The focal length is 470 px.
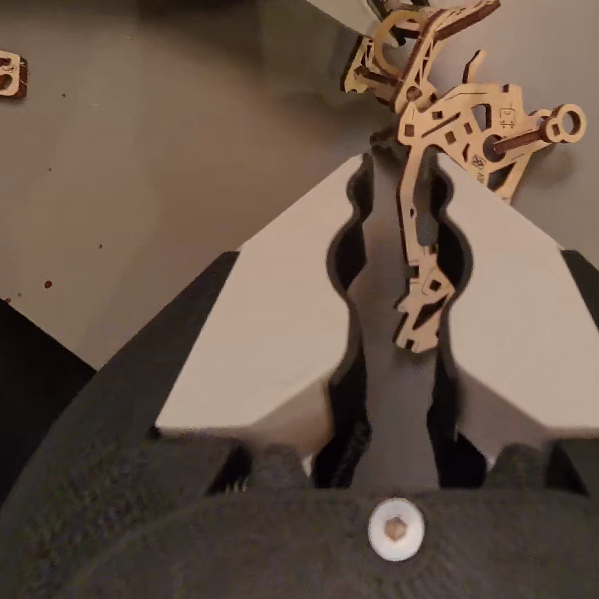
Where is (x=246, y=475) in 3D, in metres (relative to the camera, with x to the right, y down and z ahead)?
(-0.006, 0.022, 0.071)

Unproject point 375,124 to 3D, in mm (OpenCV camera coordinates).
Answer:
(29, -68, 170)

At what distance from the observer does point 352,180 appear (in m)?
0.114

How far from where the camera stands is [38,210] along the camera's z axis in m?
0.210

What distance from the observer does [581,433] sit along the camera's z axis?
2.41 inches

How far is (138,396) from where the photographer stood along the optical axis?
7.7cm

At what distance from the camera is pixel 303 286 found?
0.289 feet

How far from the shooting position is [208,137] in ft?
0.627

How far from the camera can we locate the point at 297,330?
0.265 ft

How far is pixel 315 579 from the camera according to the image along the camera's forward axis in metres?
0.053

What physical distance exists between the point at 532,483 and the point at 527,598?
0.013m

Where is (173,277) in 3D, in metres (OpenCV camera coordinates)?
(-0.044, -0.011, 0.191)

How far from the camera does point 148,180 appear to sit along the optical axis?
19.7cm

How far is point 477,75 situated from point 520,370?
13.6cm
